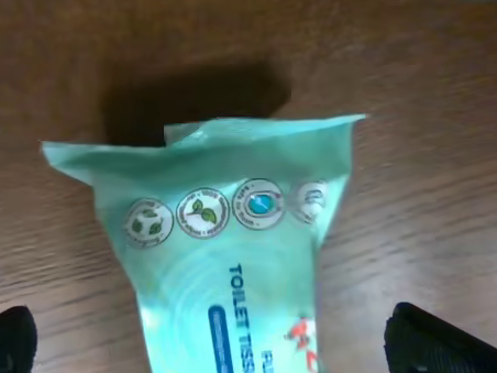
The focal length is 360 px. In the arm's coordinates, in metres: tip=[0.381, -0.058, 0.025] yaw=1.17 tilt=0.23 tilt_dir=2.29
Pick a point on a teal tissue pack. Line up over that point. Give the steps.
Teal tissue pack: at (228, 264)
Where the gripper would land: (212, 314)
Gap right in the image ≈ 0.004 m
Gap up in the image ≈ 0.015 m
Image right, in the arm's axes = (cos(yaw), sin(yaw)) = (cos(1.17), sin(1.17)) = (0.390, 0.921)
Image up, in the arm's axes = (-sin(yaw), cos(yaw)) = (-0.921, 0.390)
Move = gap right * image right + gap up * image up = 0.004 * (0.390, 0.921) + 0.015 * (-0.921, 0.390) = (-0.012, 0.010) m
Goal = tip + move = (0.381, -0.058) + (-0.012, 0.010) = (0.369, -0.048) m
Distance to move = sqrt((-0.012)^2 + 0.010^2) = 0.016 m
Lined up before the move (within 0.02 m)? 0.016 < 0.02, so yes
